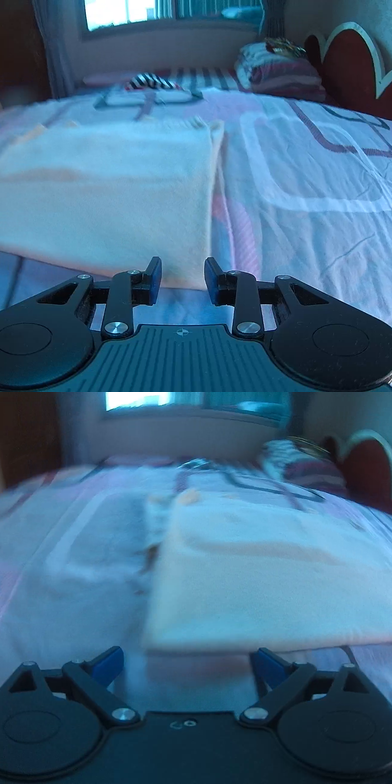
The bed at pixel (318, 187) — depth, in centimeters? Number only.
26.6
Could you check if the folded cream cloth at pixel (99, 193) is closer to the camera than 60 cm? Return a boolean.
True
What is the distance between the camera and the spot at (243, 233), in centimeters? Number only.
21.3
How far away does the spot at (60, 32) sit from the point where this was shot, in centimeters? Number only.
134.2
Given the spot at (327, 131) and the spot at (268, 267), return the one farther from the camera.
spot at (327, 131)
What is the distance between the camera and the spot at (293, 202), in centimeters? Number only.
24.5
